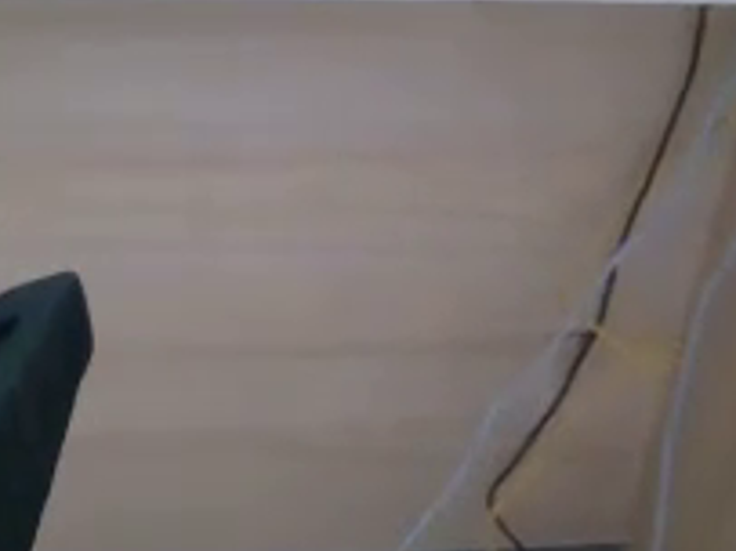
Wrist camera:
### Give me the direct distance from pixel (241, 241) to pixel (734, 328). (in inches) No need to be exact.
Straight line: 15 inches.

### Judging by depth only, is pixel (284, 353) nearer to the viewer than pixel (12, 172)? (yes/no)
No

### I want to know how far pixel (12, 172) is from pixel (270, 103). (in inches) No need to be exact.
Somewhere around 8 inches.

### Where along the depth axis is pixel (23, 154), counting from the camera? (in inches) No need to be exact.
I'd say 35 inches.

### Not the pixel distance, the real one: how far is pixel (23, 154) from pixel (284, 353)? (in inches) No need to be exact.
Straight line: 11 inches.

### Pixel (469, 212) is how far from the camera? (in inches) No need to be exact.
Maybe 37 inches.

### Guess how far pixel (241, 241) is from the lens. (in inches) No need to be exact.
Pixel (241, 241) sits about 37 inches away.

